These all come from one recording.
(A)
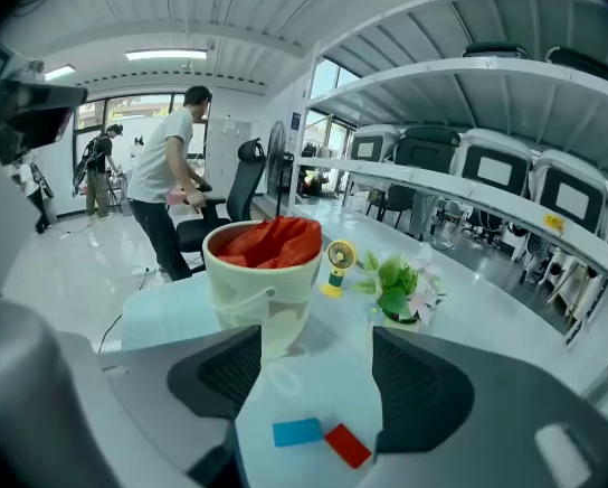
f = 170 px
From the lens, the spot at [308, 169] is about 441 cm away.
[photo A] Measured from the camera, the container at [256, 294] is 19 cm away.
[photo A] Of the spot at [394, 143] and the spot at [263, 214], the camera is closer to the spot at [394, 143].
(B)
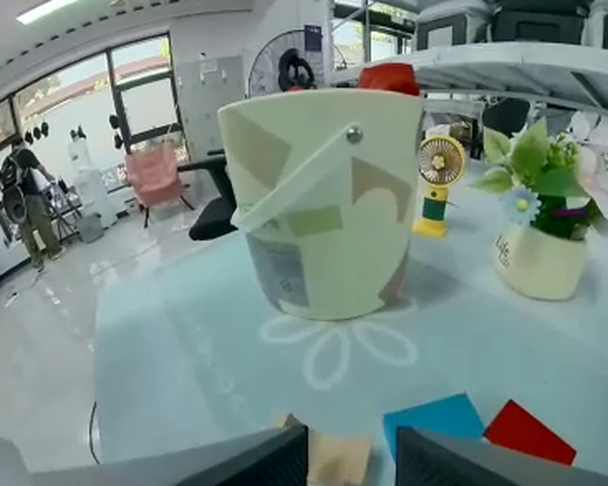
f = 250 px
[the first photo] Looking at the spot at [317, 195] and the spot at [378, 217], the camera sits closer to the spot at [378, 217].
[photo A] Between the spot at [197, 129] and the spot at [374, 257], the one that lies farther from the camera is the spot at [197, 129].
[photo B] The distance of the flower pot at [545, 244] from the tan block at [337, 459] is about 28 cm.
